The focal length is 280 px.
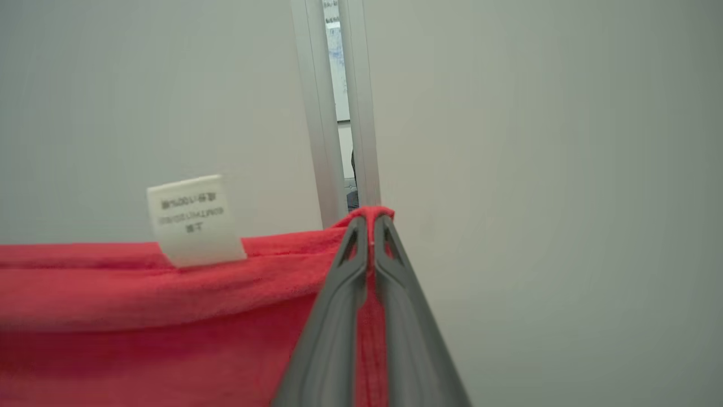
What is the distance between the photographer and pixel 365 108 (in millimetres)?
364

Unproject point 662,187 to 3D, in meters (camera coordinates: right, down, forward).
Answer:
(0.384, -0.020, 0.339)

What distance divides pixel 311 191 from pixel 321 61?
0.558ft

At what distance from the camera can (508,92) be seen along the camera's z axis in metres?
0.338

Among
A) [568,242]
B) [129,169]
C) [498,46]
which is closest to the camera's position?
[498,46]

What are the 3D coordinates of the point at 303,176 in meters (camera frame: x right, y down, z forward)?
(-0.079, -0.037, 0.384)

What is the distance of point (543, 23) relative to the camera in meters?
0.317

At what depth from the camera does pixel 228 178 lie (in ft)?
1.288

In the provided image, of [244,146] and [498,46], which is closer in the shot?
[498,46]

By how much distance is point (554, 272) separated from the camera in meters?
0.376

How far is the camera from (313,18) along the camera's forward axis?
34.1 cm

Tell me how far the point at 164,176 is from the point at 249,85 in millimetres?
185

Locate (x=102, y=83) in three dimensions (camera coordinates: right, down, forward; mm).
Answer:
(-369, -170, 381)

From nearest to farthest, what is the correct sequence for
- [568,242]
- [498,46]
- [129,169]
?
1. [498,46]
2. [568,242]
3. [129,169]

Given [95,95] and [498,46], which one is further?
[95,95]

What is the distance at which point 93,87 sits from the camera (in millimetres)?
383

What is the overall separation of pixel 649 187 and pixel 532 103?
18.8 centimetres

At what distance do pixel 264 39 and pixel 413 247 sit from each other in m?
0.338

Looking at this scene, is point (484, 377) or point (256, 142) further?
point (484, 377)

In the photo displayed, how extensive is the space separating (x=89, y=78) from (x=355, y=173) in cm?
40.6

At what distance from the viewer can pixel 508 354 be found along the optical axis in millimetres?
408

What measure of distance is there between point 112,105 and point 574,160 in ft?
2.075

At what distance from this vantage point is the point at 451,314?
1.325ft
